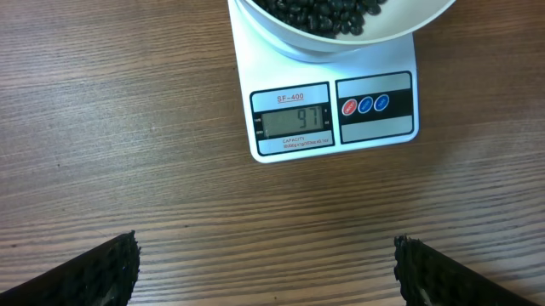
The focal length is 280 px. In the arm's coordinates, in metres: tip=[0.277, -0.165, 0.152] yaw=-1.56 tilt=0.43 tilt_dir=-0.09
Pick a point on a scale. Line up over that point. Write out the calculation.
Scale: pixel (334, 127)
Spot straight below the gripper: (263, 184)
Offset right in the picture ≈ 0.060 m
Offset up in the picture ≈ 0.052 m
Picture right, in the arm's axes = (cos(yaw), sin(yaw)) = (cos(-1.56), sin(-1.56)) = (0.011, -1.000)
Picture up, in the arm's axes = (-sin(yaw), cos(yaw)) = (1.000, 0.011)
Move = offset right × picture right + offset up × picture up = 0.060 × (0.011, -1.000) + 0.052 × (1.000, 0.011) = (0.053, -0.059) m
New position = tip + move = (0.277, -0.165) + (0.053, -0.059) = (0.330, -0.224) m
Distance to move = √(0.053² + (-0.059)²) = 0.079 m
Lined up before the move (within 0.02 m)? 0.079 ≥ 0.02, so no
